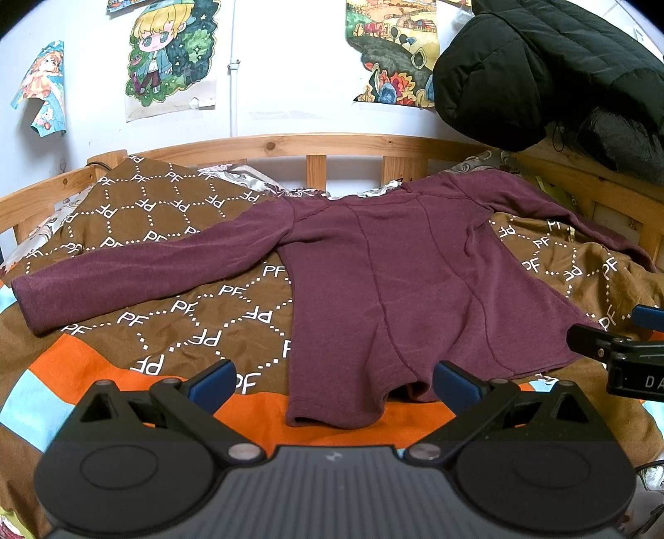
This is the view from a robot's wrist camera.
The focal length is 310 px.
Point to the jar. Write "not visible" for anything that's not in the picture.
not visible

Need to know if the brown patterned bedspread at [174, 323] is further from the camera than the spot at [421, 294]. True or false? Write "not visible" for anything that's not in the picture.
False.

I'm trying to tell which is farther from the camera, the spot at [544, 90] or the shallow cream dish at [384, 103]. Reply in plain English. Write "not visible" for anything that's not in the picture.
not visible

